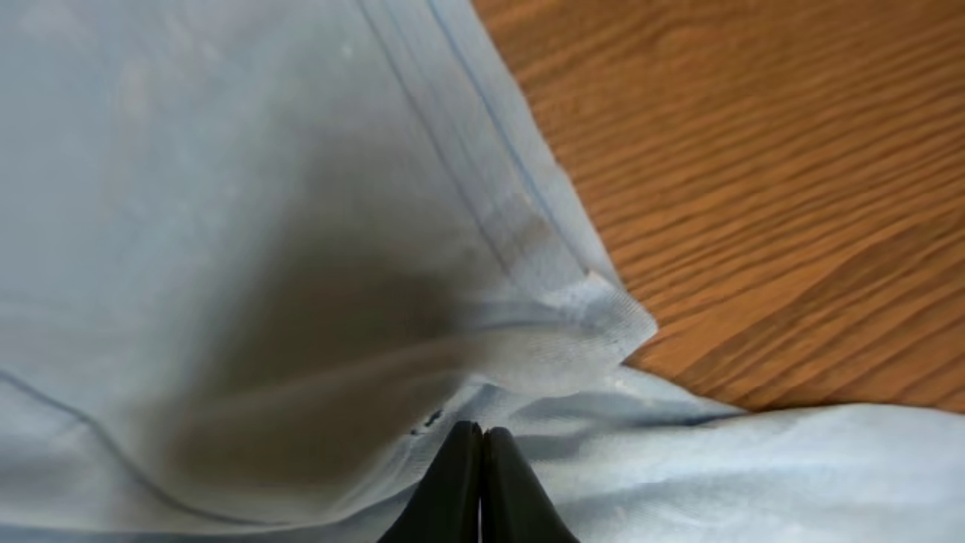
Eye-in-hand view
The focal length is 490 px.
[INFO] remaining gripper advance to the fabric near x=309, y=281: 4 centimetres
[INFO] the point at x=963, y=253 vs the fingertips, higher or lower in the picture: higher
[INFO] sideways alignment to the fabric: left 4 centimetres
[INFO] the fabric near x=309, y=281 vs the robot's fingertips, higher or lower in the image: higher
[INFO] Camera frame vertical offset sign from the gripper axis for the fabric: up
